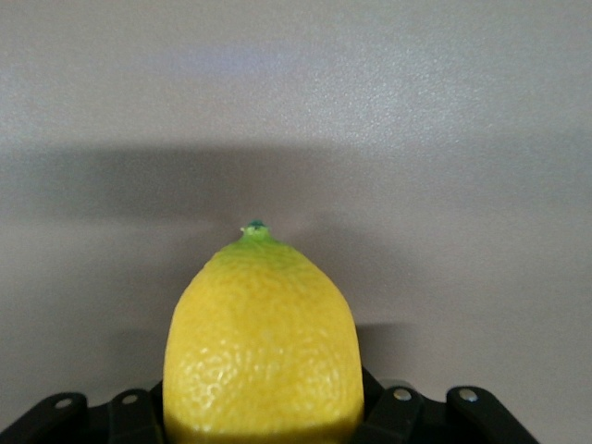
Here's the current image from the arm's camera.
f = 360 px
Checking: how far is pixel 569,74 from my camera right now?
13.4 cm.
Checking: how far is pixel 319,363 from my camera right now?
9.5 cm.
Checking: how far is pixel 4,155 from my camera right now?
13.7 cm.
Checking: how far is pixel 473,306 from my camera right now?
15.5 cm.
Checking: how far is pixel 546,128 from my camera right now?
13.8 cm.
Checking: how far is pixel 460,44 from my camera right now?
13.1 cm.
